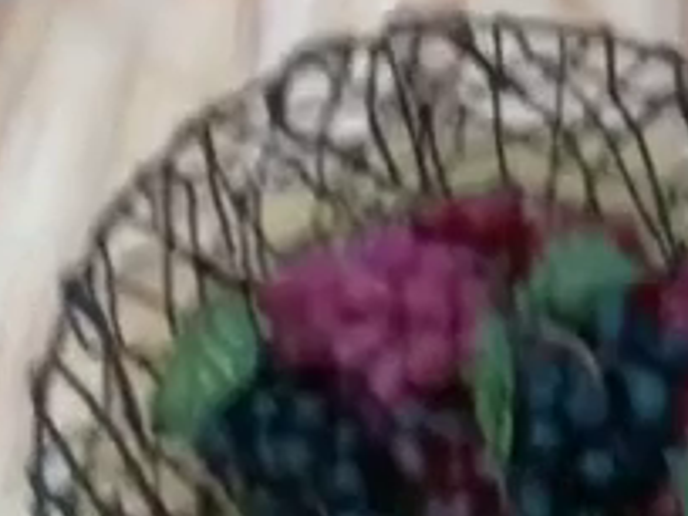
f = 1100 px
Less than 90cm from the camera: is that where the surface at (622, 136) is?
Yep.
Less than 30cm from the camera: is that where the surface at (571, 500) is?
Nope.
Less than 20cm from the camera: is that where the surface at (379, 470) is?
Nope.
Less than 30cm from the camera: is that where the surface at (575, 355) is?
Nope.
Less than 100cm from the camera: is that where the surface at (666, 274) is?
Yep.
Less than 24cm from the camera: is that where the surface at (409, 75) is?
Nope.
